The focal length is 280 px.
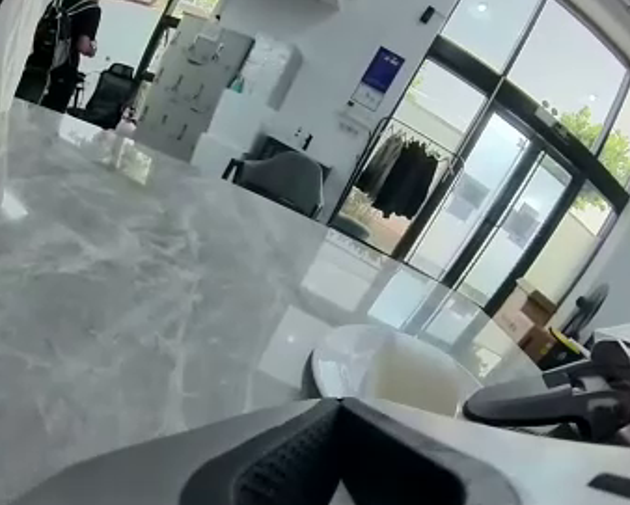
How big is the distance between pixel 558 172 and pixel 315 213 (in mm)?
3638

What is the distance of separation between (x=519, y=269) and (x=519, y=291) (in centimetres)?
32.1

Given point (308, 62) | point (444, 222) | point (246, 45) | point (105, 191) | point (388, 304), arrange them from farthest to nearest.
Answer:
point (444, 222)
point (308, 62)
point (246, 45)
point (388, 304)
point (105, 191)

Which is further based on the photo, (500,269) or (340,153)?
(500,269)

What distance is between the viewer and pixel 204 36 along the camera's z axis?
245.9cm

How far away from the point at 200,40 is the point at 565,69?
437.6 centimetres

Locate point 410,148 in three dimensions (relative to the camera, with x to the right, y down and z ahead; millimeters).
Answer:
(969, -1081, 2705)

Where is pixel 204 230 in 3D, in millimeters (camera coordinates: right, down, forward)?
(-124, -25, 308)

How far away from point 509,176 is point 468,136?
752 millimetres

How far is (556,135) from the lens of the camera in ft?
8.924

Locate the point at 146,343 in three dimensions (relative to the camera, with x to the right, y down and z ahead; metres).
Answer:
(-0.098, 0.052, 0.147)

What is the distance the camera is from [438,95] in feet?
9.460

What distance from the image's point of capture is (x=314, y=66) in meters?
2.797

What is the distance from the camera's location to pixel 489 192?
314.4 cm

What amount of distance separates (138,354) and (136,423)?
43mm

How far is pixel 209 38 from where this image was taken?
2.459 metres

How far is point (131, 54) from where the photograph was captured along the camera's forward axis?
10.354 feet

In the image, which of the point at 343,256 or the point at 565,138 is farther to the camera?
the point at 565,138

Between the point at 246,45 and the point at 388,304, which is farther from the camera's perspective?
the point at 246,45

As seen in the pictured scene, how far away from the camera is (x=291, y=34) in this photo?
272.9 centimetres

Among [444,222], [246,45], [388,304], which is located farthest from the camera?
[444,222]

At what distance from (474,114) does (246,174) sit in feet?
9.552

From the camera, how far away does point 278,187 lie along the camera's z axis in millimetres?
1546
